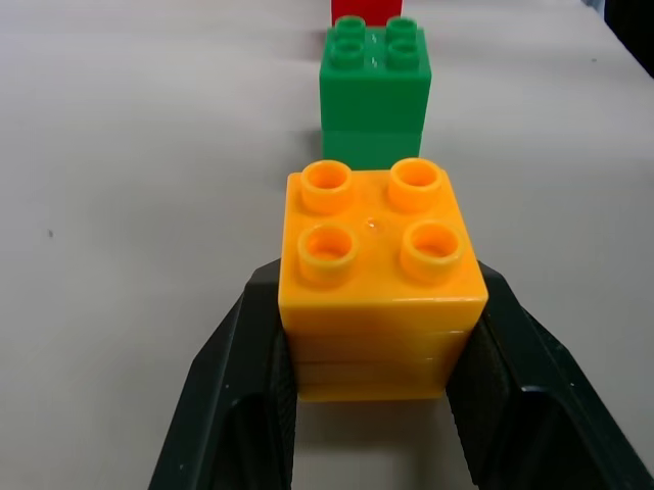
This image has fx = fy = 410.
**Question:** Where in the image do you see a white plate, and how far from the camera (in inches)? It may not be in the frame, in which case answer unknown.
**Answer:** unknown

